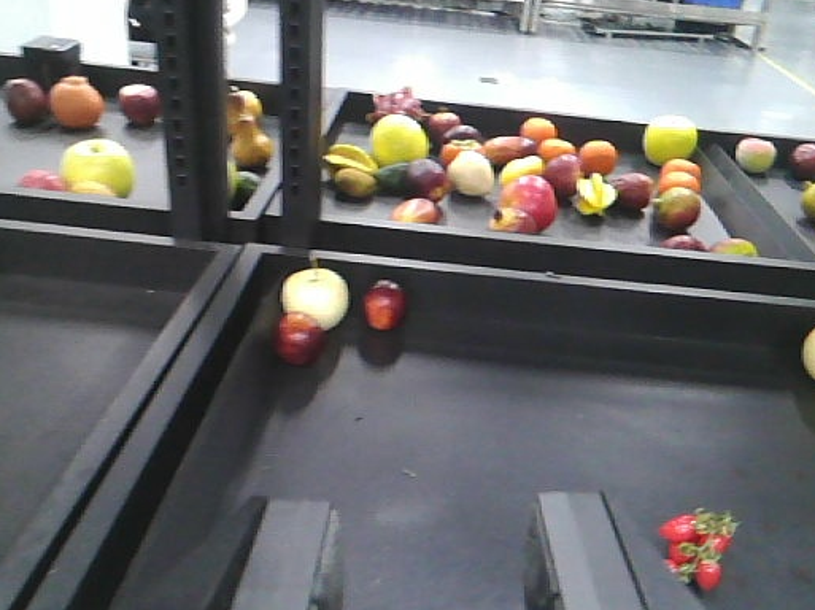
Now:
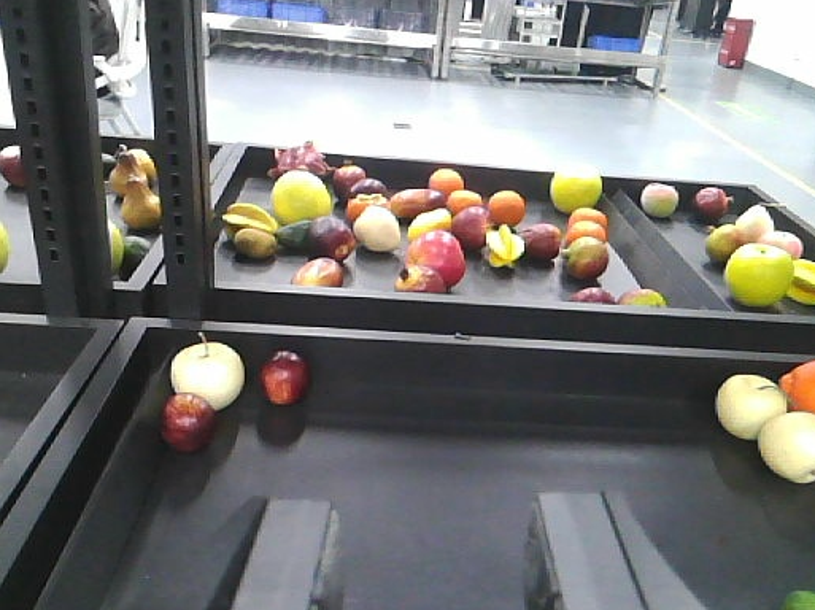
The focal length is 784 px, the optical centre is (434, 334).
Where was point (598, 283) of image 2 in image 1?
[688, 233]
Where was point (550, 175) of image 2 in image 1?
[643, 127]
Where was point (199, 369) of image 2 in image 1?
[308, 291]
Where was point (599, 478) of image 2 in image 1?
[681, 413]
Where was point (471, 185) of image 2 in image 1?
[563, 133]
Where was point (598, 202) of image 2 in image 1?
[692, 154]
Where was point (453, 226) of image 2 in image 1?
[545, 172]
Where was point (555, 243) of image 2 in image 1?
[646, 193]
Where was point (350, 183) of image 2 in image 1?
[444, 129]
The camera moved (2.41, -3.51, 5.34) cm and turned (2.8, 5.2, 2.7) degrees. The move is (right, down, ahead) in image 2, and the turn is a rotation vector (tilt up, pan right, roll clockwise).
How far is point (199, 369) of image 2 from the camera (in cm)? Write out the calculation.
In image 1: (308, 291)
Lens distortion: small
With the camera's turn undone = (308, 291) rotated by (-2.8, -5.2, -2.7) degrees = (233, 337)
Shift in x = 233 - 199 = 34 px
Pixels from centre = 233 - 434 = -201 px
Depth = (focal length * move right - pixels from centre * move ahead) / shift = (784 * 2.41 - (-201) * 5.34) / 34 = (1889.44 - (-1073.34)) / 34 = 2962.78 / 34 = 87.1 cm
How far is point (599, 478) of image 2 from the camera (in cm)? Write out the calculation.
In image 1: (681, 413)
Lens distortion: small
With the camera's turn undone = (681, 413) rotated by (-2.8, -5.2, -2.7) degrees = (610, 440)
Shift in y = 440 - 478 = -38 px
Pixels from centre = 440 - 334 = 106 px
Depth = (focal length * move down - pixels from centre * move ahead) / shift = (784 * (-3.51) - 106 * 5.34) / (-38) = (-2751.84 - 566.04) / (-38) = -3317.88 / (-38) = 87.3 cm
